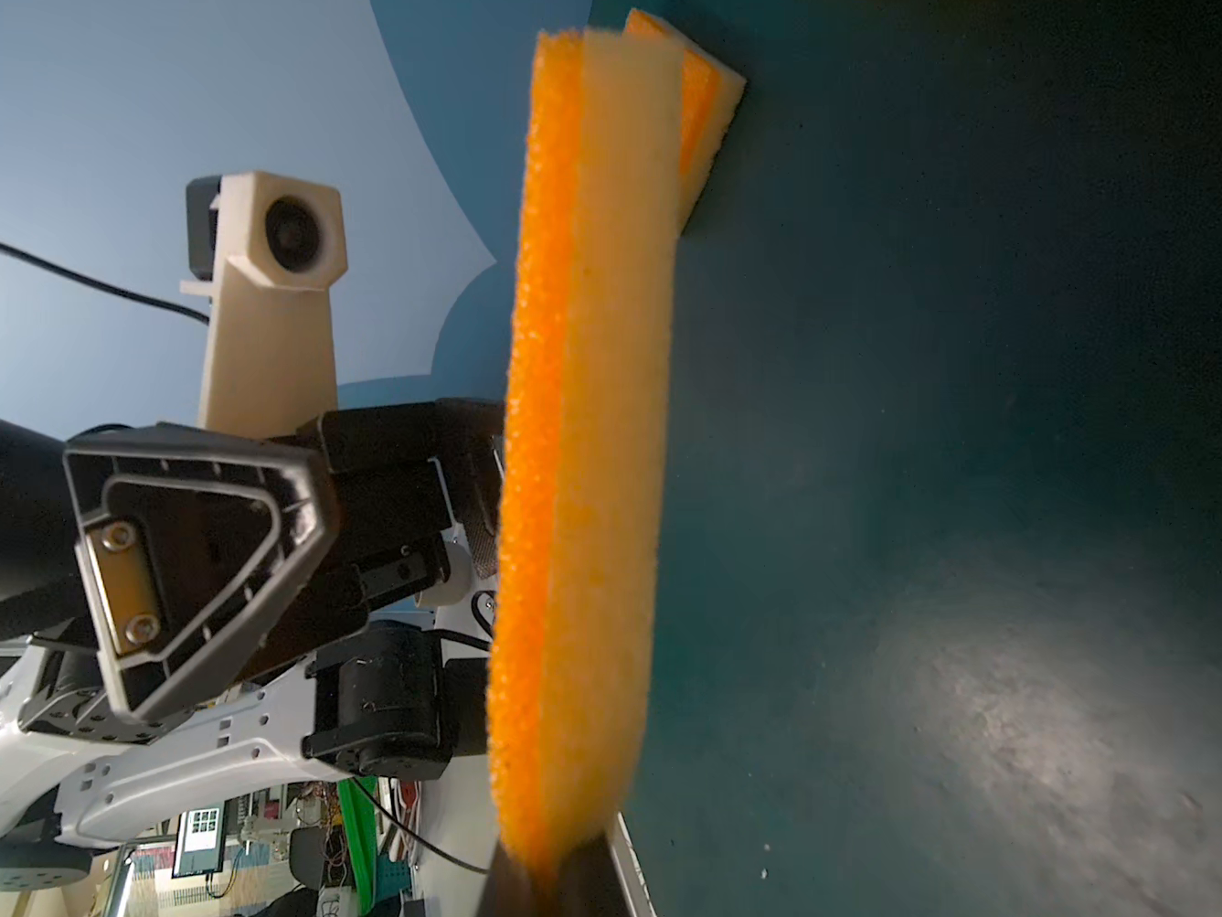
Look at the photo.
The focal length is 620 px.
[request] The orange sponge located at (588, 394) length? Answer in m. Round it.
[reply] 0.10 metres
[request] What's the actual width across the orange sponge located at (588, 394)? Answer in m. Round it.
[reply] 0.02 metres
